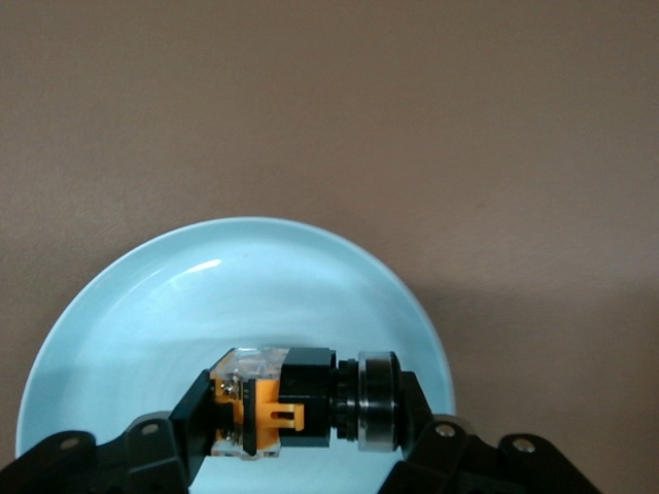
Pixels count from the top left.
Query: How much deeper does the blue plate at pixel (123, 329) sit in the image than the orange switch at pixel (299, 400)? I need it in m.
Result: 0.045 meters
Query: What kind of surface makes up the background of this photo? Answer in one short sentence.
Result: It is a plain, smooth brown surface.
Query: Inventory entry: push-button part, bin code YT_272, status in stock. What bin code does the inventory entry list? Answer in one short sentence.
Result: The bin code is YT_272.
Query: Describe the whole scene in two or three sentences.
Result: A black two-jawed gripper holds a small part with black, orange and clear sections, which looks like a push-button switch. Behind it is a round light blue plate on a plain brown surface.
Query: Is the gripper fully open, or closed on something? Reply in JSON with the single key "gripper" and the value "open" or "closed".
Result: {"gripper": "closed"}
Query: Depth estimate for the spot at (49, 433), please. I need it in m.
Result: 0.167 meters
Query: the depth at the spot at (213, 153)? I need it in m.
Result: 0.196 meters
Query: So how far away from us is the spot at (435, 210) in this picture? I need it in m.
Result: 0.213 meters
